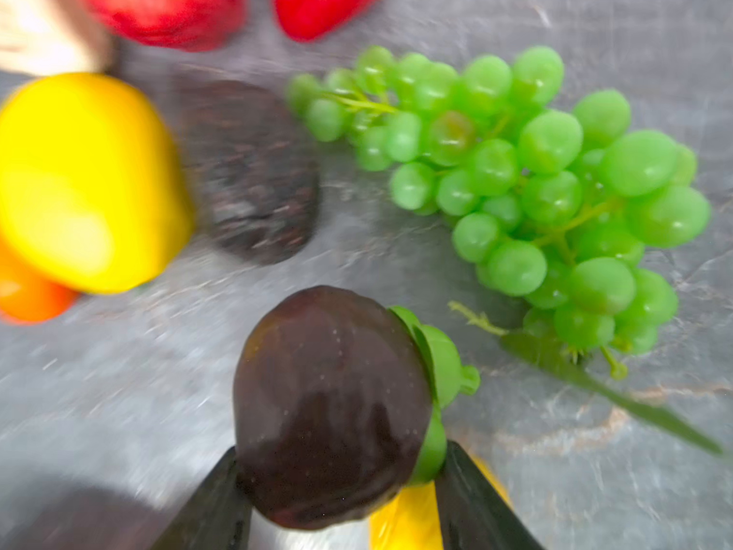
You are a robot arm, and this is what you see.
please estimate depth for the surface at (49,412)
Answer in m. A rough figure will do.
0.15

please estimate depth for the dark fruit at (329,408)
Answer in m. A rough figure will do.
0.07

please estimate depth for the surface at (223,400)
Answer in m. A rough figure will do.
0.15

